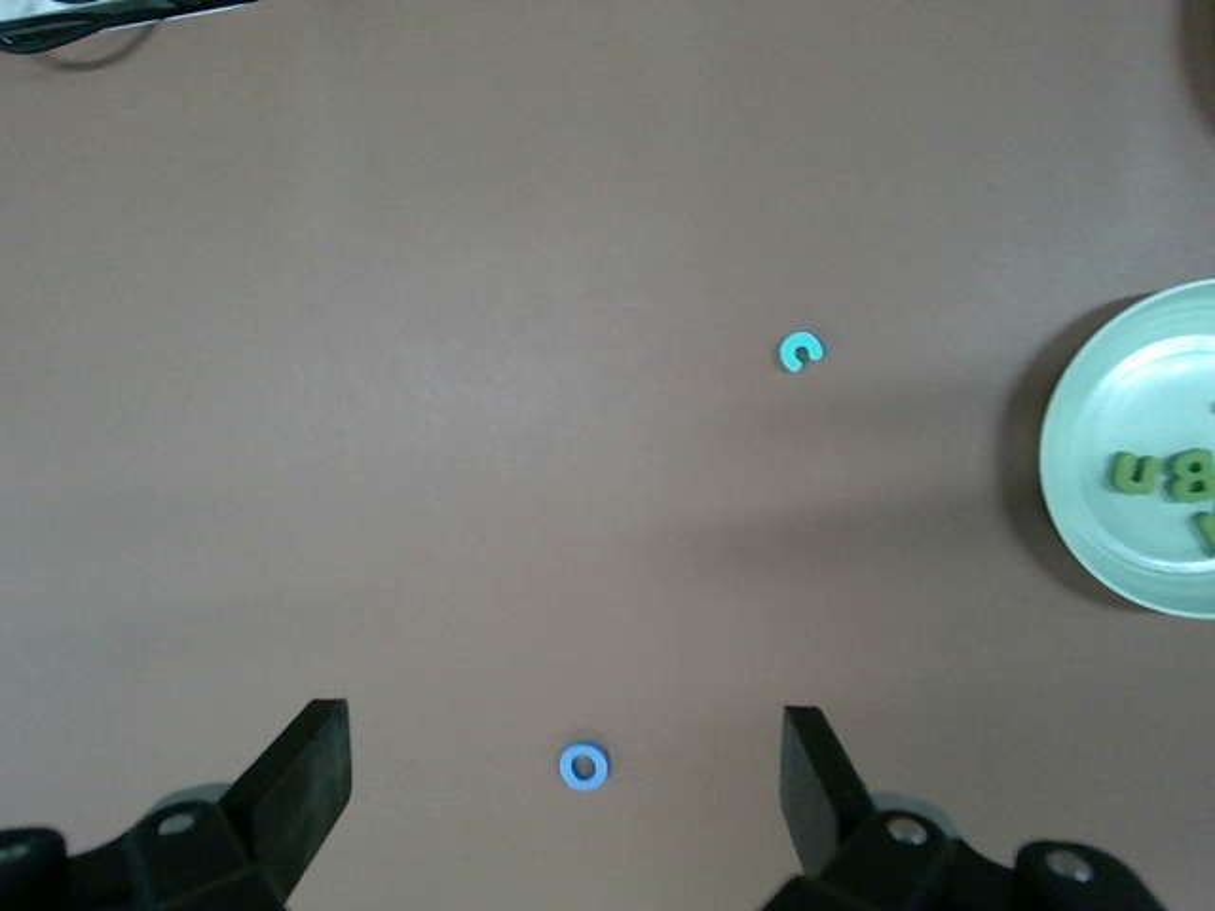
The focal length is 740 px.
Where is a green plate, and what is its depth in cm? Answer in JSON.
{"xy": [1128, 427], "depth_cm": 44.4}
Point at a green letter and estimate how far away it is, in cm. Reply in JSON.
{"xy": [1132, 475], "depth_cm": 44.5}
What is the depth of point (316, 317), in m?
0.492
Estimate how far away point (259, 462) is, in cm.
50.5
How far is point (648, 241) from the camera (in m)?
0.467
